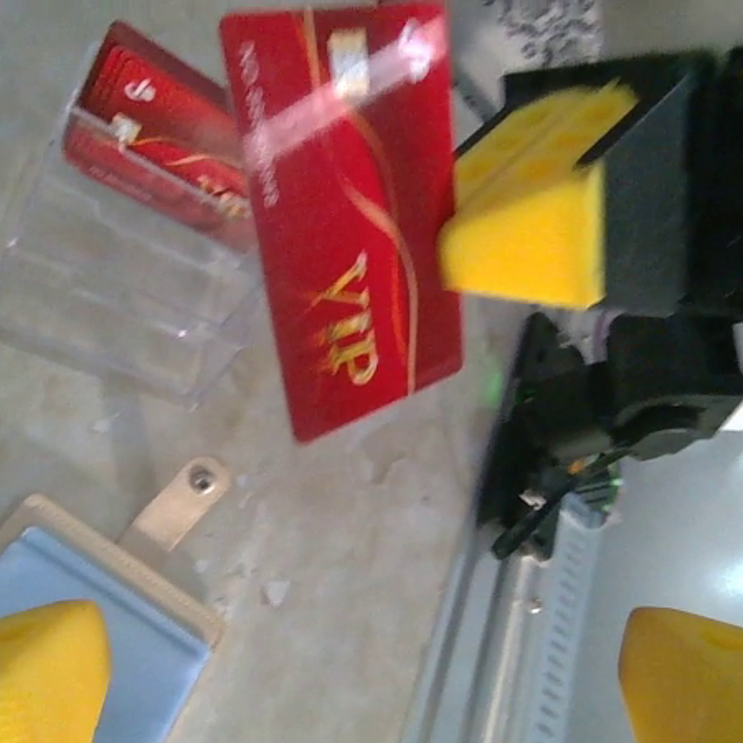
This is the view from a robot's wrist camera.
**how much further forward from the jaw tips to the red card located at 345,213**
The red card located at 345,213: 7.3 cm.

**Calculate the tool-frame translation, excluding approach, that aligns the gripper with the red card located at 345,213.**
You'd move 0.4 cm left and 4.7 cm up.

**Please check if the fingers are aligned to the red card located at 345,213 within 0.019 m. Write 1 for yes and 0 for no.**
0

